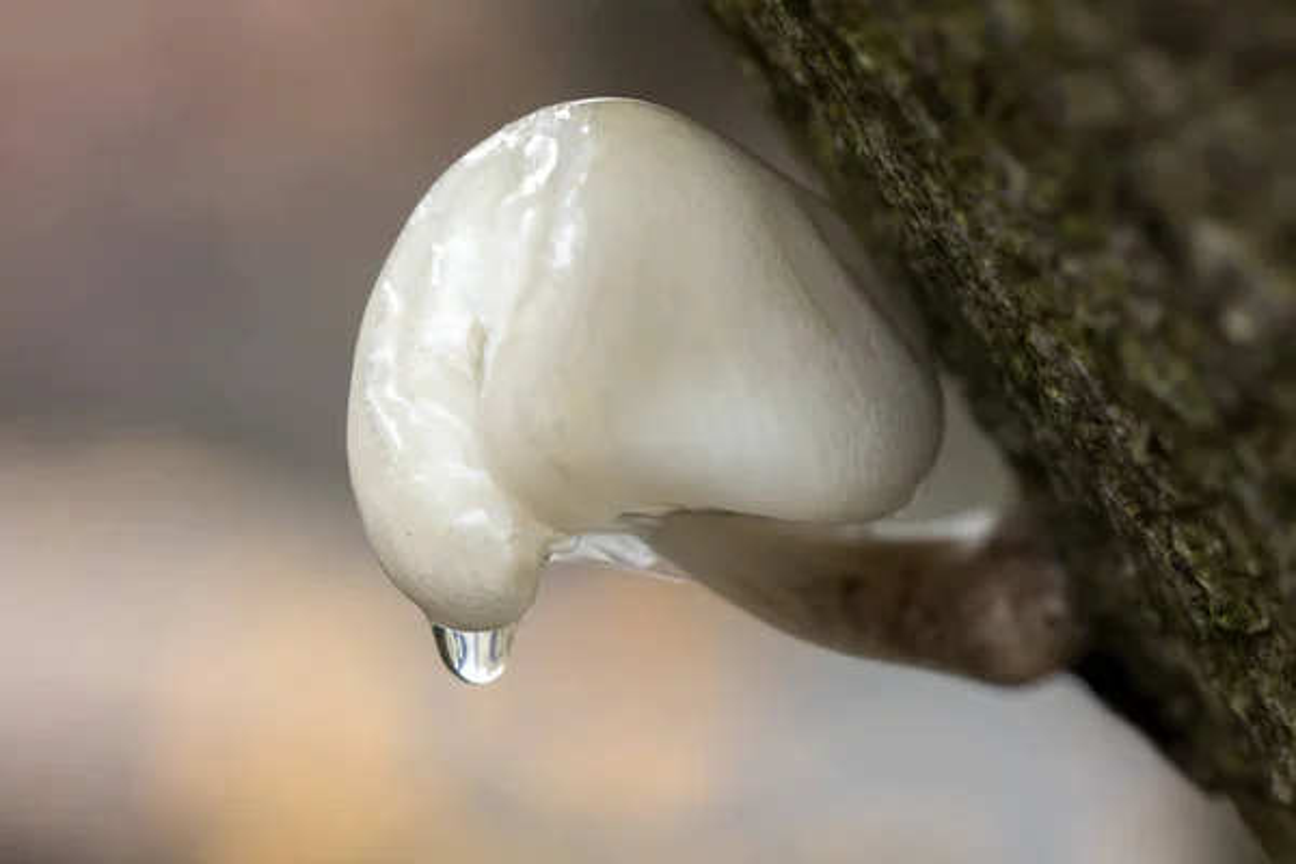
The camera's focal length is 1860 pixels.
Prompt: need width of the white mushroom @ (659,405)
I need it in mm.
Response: 22 mm

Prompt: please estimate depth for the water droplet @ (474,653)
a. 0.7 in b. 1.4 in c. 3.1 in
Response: c

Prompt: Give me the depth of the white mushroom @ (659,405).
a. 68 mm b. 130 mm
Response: a

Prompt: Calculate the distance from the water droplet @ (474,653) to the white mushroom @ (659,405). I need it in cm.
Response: 1.7 cm

